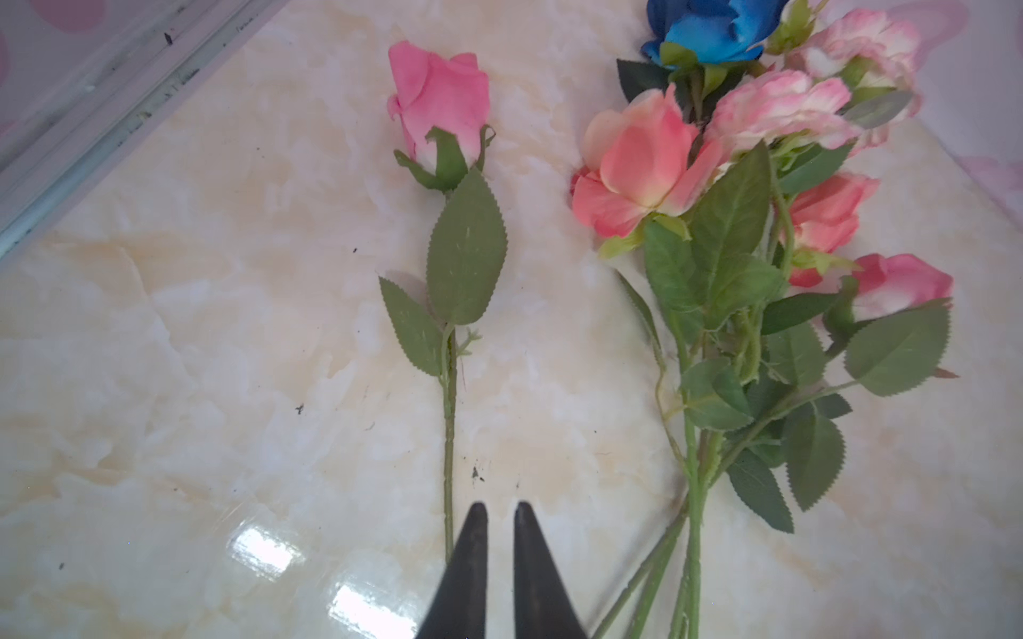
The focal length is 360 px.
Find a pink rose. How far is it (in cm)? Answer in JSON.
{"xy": [637, 176], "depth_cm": 19.1}
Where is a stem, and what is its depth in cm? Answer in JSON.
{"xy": [673, 531], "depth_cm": 21.3}
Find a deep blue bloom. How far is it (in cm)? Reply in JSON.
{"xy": [719, 27], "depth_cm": 20.7}
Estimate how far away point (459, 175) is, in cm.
18.2
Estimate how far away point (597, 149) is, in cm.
20.7
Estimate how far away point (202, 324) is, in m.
0.177
